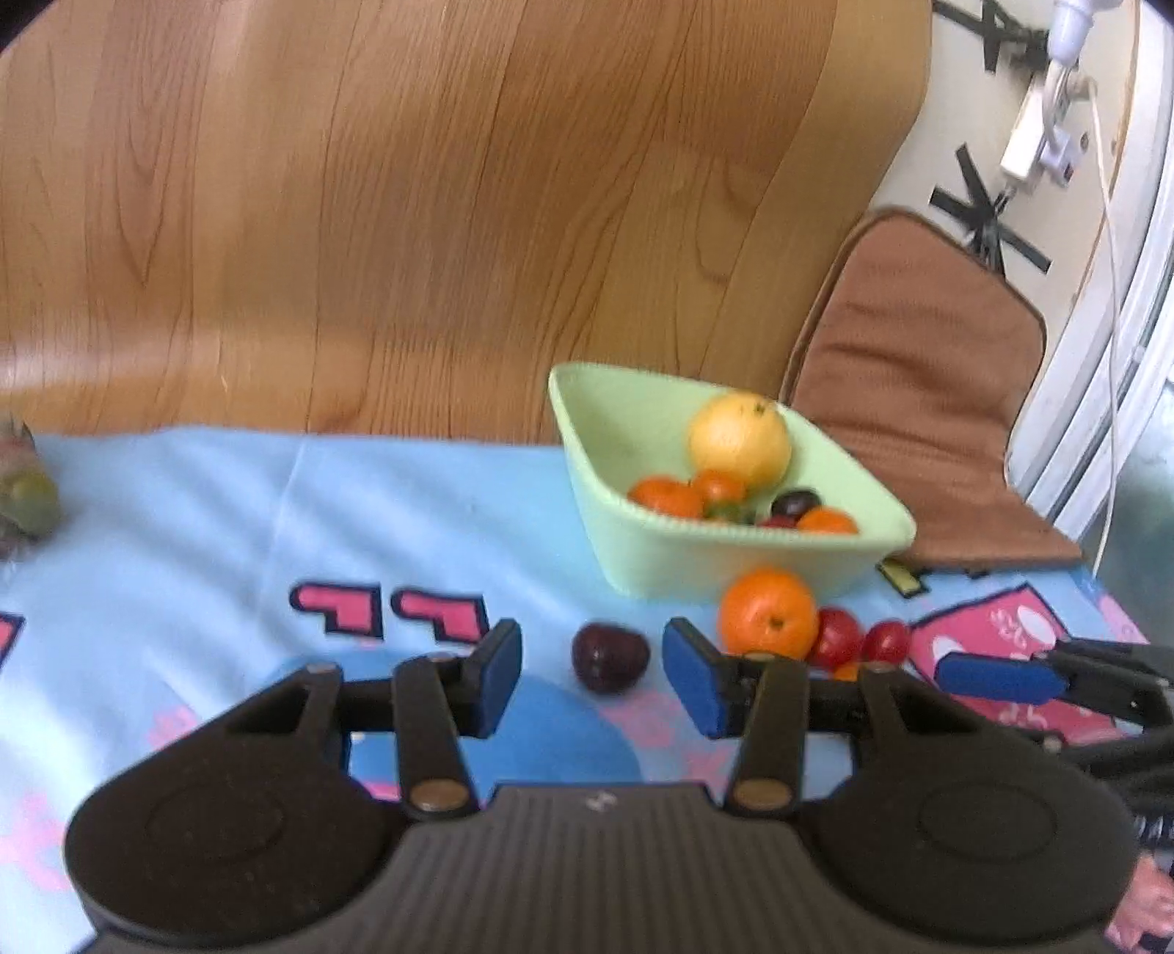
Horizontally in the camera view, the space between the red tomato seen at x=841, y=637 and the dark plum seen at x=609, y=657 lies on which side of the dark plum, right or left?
right
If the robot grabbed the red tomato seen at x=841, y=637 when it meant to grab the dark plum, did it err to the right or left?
right
